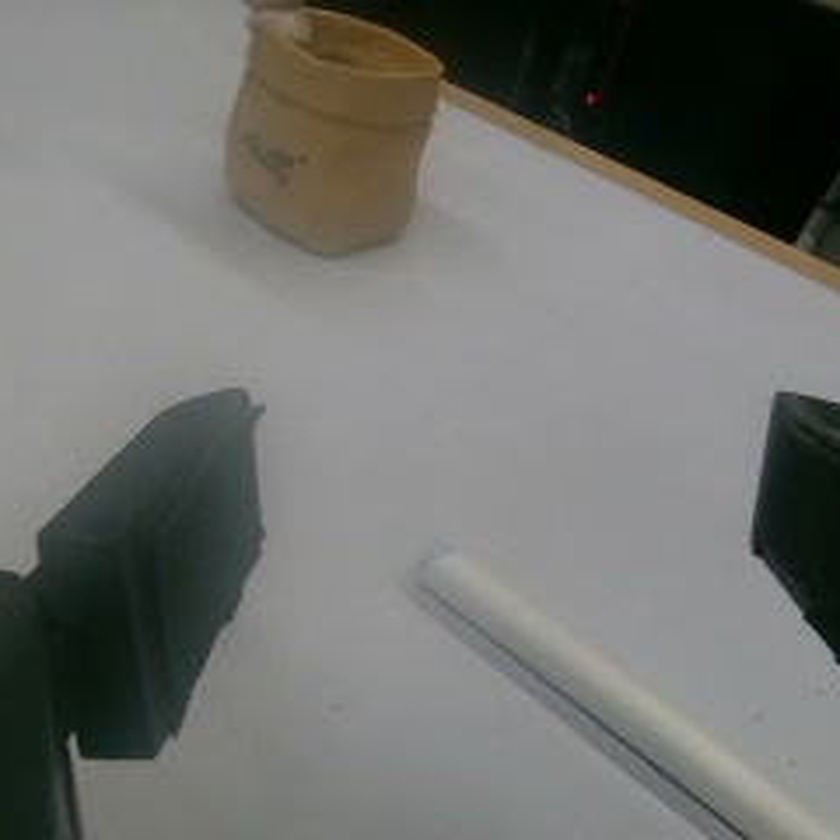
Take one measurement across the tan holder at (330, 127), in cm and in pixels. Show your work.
True size ~ 8.0 cm
Edge pixels: (231, 111), (422, 155)
Size in pixels = sqrt((422 - 231)**2 + (155 - 111)**2) = 196 px
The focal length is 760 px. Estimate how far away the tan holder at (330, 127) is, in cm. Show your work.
Distance from the camera = focal length * true size / size in pixels = 760 * 8.0 / 196 = 31.0 cm
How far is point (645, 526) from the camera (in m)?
0.24
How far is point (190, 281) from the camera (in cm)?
28.1
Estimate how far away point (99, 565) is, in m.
0.06
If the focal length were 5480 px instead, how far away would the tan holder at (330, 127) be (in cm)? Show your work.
Distance from the camera = focal length * true size / size in pixels = 5480 * 8.0 / 196 = 223.7 cm
